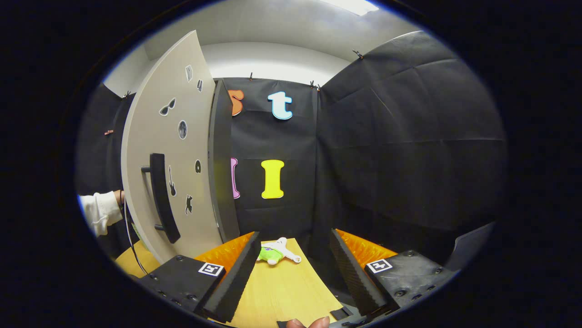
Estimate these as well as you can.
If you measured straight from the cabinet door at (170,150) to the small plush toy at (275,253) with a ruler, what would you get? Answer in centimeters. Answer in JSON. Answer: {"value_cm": 65.6}
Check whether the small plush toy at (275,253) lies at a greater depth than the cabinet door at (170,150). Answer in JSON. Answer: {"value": true}
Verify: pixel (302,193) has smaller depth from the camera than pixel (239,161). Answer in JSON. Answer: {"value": false}
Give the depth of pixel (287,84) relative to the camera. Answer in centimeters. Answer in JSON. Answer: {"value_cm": 107.6}
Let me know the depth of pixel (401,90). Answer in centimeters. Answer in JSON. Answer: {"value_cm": 41.8}
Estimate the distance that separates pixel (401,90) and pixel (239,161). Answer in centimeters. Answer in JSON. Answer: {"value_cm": 104.7}
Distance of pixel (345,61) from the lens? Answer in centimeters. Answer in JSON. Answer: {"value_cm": 135.0}
